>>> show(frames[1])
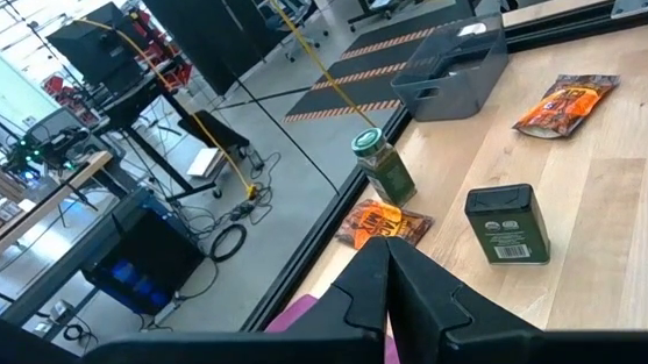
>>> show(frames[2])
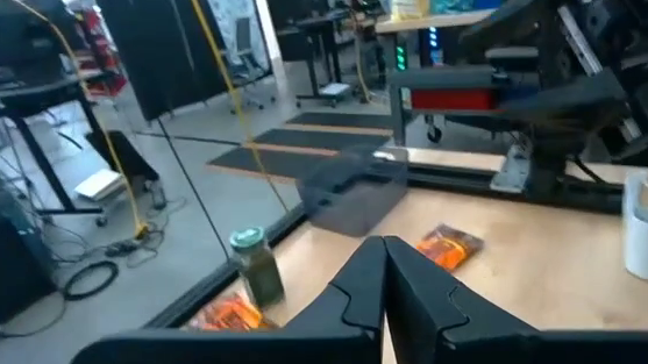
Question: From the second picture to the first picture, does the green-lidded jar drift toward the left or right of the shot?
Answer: right

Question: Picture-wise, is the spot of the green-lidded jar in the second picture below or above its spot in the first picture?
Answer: below

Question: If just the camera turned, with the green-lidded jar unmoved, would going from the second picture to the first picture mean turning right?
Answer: no

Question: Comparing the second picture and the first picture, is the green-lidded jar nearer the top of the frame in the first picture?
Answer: yes

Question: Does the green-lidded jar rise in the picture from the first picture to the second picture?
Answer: no

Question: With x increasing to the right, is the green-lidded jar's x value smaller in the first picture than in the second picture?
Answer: no

